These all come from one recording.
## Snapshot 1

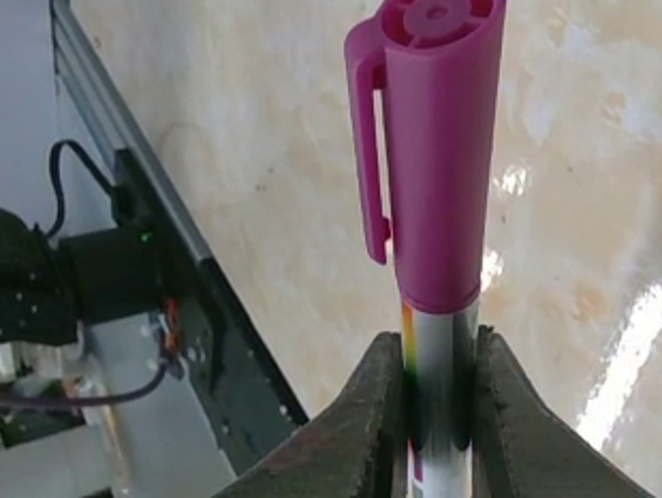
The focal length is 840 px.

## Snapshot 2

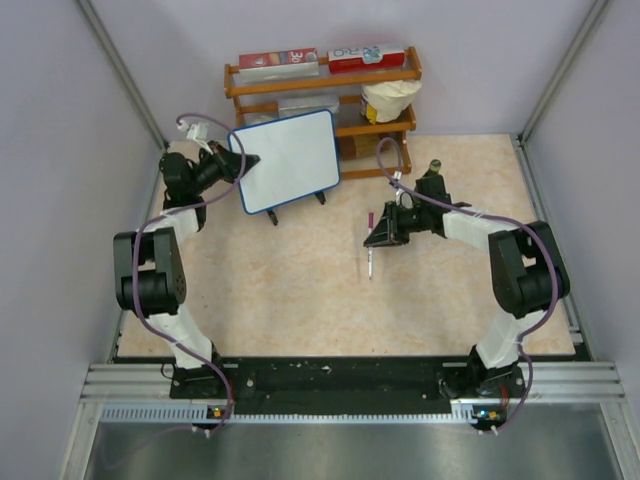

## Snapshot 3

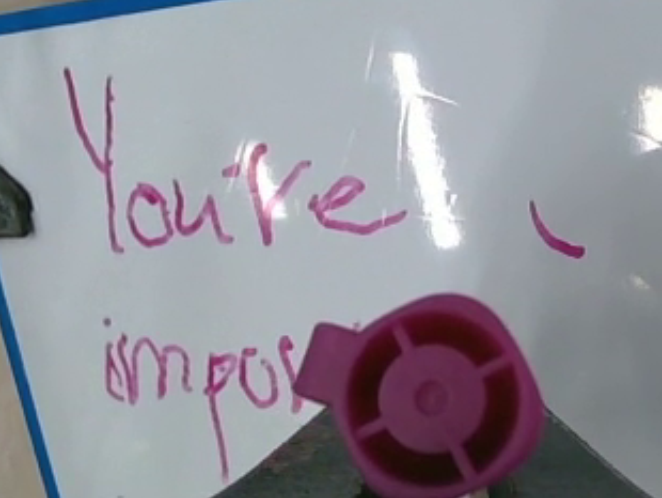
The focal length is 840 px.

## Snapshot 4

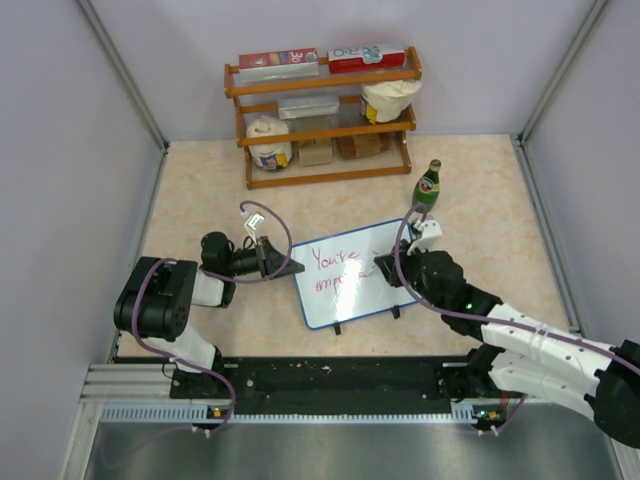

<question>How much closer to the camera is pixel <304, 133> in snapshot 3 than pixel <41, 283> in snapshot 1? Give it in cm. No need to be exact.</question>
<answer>33 centimetres</answer>
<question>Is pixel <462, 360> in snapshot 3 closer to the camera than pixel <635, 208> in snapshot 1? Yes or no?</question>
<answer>yes</answer>
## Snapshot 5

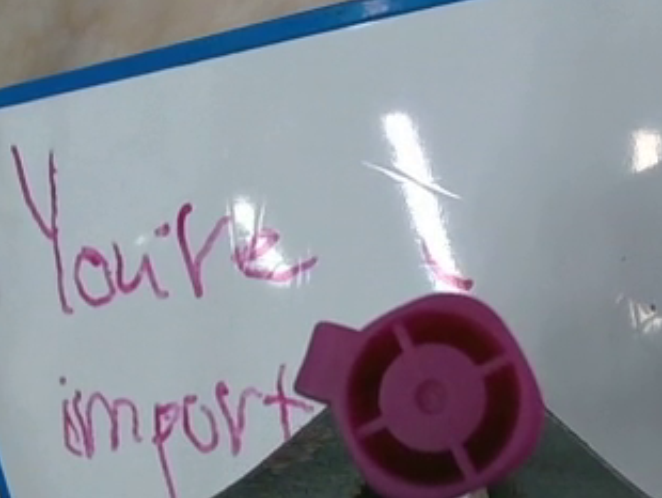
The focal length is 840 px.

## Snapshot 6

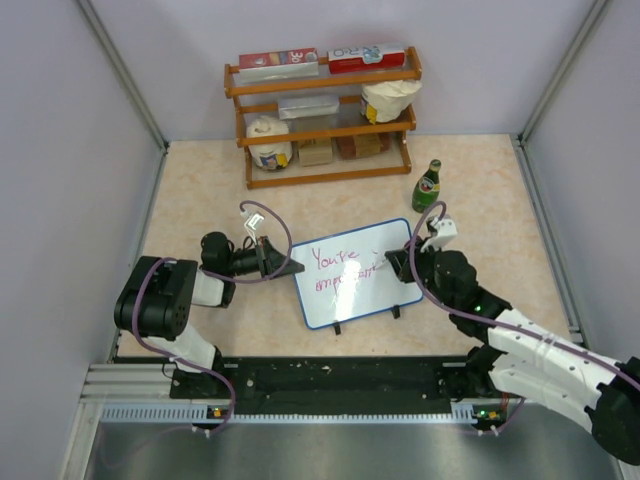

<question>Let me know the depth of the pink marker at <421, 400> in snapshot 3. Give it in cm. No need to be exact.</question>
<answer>8 centimetres</answer>
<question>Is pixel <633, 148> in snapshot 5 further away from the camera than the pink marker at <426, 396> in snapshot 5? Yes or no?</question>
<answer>yes</answer>
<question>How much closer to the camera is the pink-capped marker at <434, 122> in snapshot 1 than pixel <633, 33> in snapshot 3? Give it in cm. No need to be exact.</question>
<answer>8 centimetres</answer>
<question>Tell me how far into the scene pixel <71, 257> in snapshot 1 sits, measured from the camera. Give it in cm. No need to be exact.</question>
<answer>57 centimetres</answer>
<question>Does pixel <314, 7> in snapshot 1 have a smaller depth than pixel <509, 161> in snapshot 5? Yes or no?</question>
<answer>no</answer>
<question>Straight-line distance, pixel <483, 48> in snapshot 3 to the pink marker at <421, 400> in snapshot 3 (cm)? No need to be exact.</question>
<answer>12 centimetres</answer>
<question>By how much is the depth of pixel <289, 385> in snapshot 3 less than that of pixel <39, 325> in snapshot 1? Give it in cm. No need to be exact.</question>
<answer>31 centimetres</answer>
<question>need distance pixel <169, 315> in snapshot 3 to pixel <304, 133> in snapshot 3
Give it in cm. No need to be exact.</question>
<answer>8 centimetres</answer>
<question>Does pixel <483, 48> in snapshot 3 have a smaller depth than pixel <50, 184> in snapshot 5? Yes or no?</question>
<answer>yes</answer>
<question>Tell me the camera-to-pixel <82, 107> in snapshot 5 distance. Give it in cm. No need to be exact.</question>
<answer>25 centimetres</answer>
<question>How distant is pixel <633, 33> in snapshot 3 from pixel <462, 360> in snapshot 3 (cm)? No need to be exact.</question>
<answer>11 centimetres</answer>
